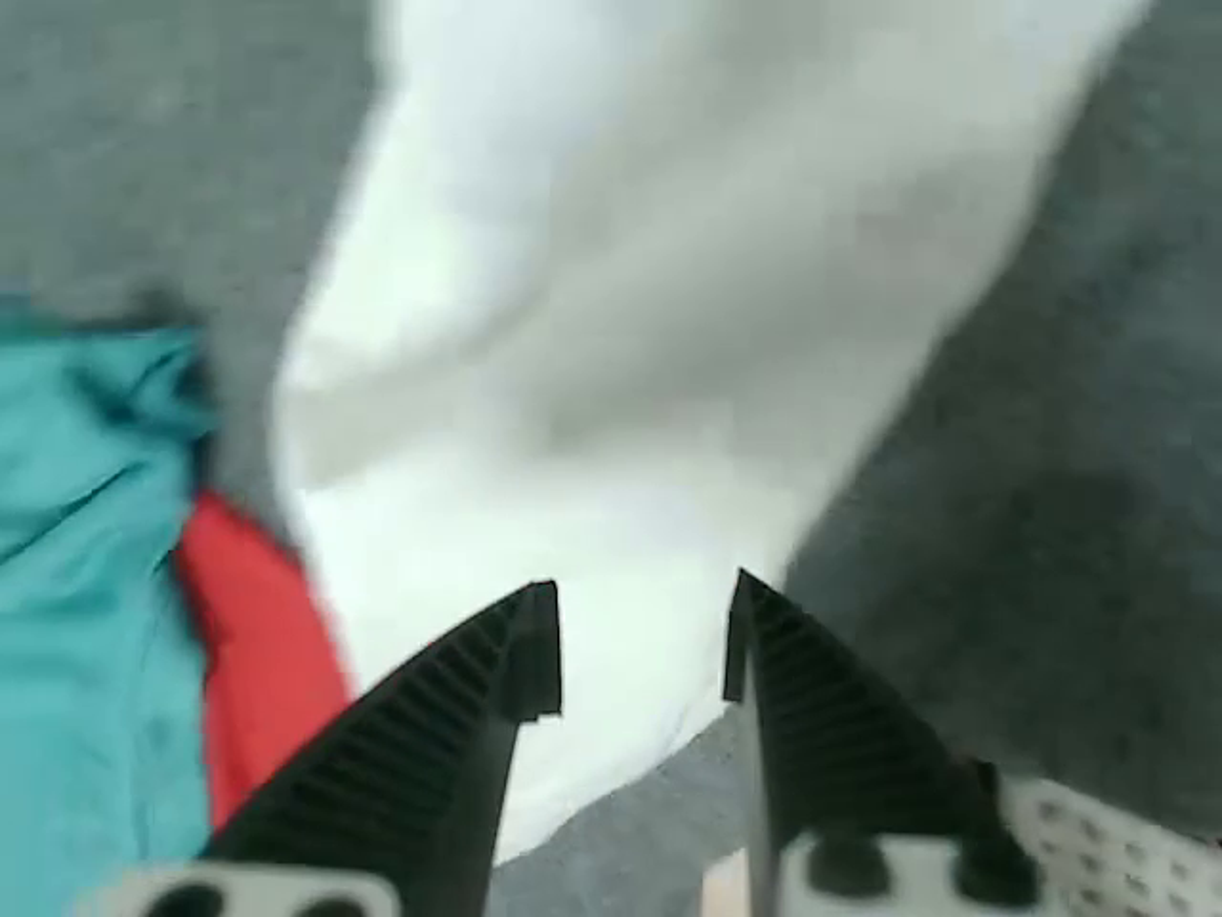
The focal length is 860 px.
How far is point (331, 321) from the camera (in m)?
0.226
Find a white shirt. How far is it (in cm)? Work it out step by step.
Pixel: (671, 287)
Edge pixels: (360, 141), (861, 456)
Apparent span = √((861 − 360)² + (456 − 141)²) = 592 px
Actual span ≈ 14.8 cm
Depth = focal length × actual span ÷ apparent span = 860 × 14.8 ÷ 592 = 21.5 cm
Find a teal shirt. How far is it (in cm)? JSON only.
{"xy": [77, 575], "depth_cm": 22.4}
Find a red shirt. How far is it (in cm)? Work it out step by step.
Pixel: (258, 650)
Edge pixels: (207, 661), (335, 643)
Apparent span = √((335 − 207)² + (661 − 643)²) = 129 px
Actual span ≈ 3.8 cm
Depth = focal length × actual span ÷ apparent span = 860 × 3.8 ÷ 129 = 25.3 cm
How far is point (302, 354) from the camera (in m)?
0.229
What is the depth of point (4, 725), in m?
0.246
